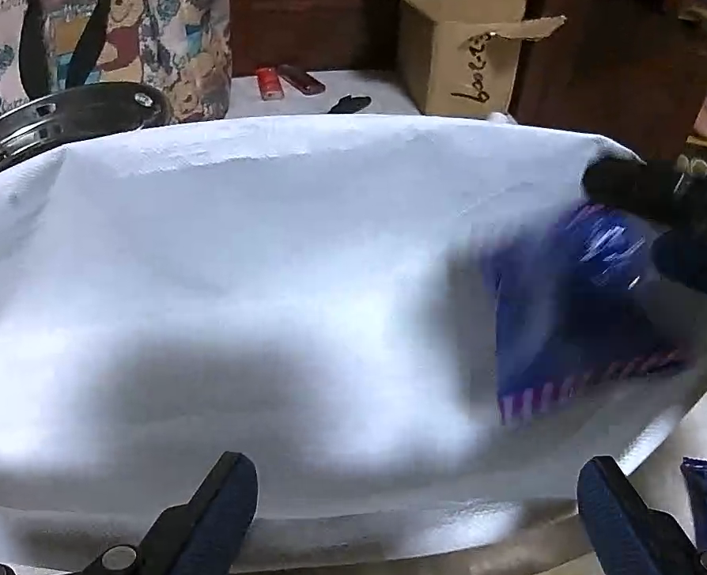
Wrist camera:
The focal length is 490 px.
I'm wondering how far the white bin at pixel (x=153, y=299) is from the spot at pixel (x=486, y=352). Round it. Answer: about 16 centimeters
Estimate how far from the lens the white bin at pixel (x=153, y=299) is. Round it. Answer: about 22 centimeters
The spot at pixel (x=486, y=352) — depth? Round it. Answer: about 23 centimeters
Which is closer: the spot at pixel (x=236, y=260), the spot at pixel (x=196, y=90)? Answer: the spot at pixel (x=236, y=260)
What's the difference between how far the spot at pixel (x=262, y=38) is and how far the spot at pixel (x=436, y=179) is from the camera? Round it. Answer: about 28 centimeters
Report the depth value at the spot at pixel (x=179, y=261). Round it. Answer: about 21 centimeters
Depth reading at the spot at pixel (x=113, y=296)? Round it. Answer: about 21 centimeters
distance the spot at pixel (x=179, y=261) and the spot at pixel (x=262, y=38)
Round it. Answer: about 38 centimeters
